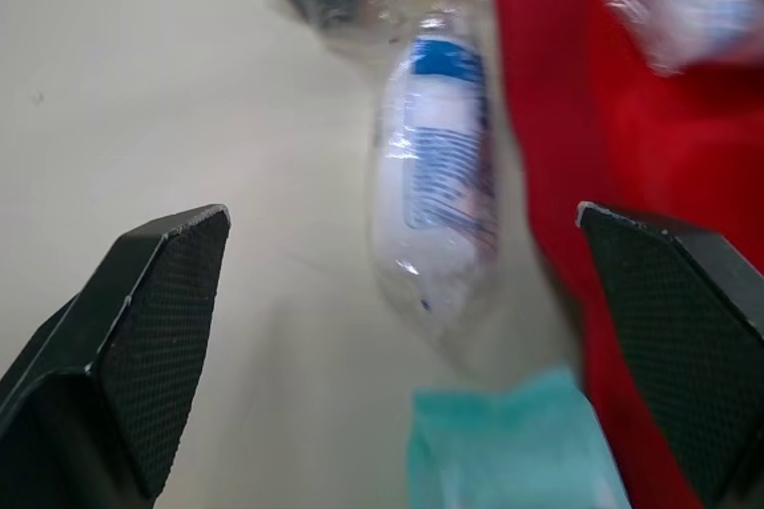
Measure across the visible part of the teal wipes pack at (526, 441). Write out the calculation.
True span ~ 4.1 cm
Edge pixels: (409, 441), (606, 441)
Span in pixels = 606 - 409 = 197 px
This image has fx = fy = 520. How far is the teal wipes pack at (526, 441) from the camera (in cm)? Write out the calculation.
Depth = focal length * true span / span in pixels = 520 * 4.1 / 197 = 10.8 cm
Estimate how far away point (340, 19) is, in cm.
17.2
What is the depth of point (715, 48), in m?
0.145
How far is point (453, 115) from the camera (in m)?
0.148
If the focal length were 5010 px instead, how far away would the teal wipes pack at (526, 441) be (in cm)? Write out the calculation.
Depth = focal length * true span / span in pixels = 5010 * 4.1 / 197 = 104.3 cm
